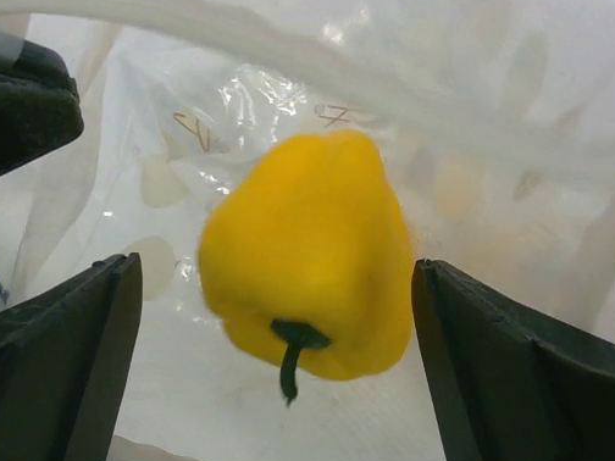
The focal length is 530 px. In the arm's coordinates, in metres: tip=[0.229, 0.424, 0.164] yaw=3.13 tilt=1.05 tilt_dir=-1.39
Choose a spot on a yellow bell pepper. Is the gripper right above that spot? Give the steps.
Yellow bell pepper: at (284, 301)
Going straight down, the gripper lands at: (276, 267)
Gap right in the picture ≈ 0.002 m
Gap up in the picture ≈ -0.010 m
Picture right, in the arm's axes = (cos(yaw), sin(yaw)) = (cos(3.13), sin(3.13)) = (-1.000, 0.012)
Picture up, in the arm's axes = (-sin(yaw), cos(yaw)) = (-0.012, -1.000)
Move = gap right × picture right + gap up × picture up = 0.002 × (-1.000, 0.012) + (-0.010) × (-0.012, -1.000) = (-0.002, 0.010) m
Goal = tip + move = (0.229, 0.424) + (-0.002, 0.010) = (0.227, 0.434) m
Distance to move = √((-0.002)² + 0.010²) = 0.010 m
Lined up (within 0.02 m)? 0.010 < 0.02, so yes
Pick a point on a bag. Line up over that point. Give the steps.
Bag: at (249, 29)
Going straight down, the gripper lands at: (276, 267)
Gap right in the picture ≈ -0.071 m
Gap up in the picture ≈ 0.154 m
Picture right, in the arm's axes = (cos(yaw), sin(yaw)) = (cos(3.13), sin(3.13)) = (-1.000, 0.012)
Picture up, in the arm's axes = (-sin(yaw), cos(yaw)) = (-0.012, -1.000)
Move = gap right × picture right + gap up × picture up = -0.071 × (-1.000, 0.012) + 0.154 × (-0.012, -1.000) = (0.069, -0.155) m
Goal = tip + move = (0.229, 0.424) + (0.069, -0.155) = (0.298, 0.269) m
Distance to move = √(0.069² + (-0.155)²) = 0.170 m
Lined up before moving (within 0.02 m)? 0.170 ≥ 0.02, so no
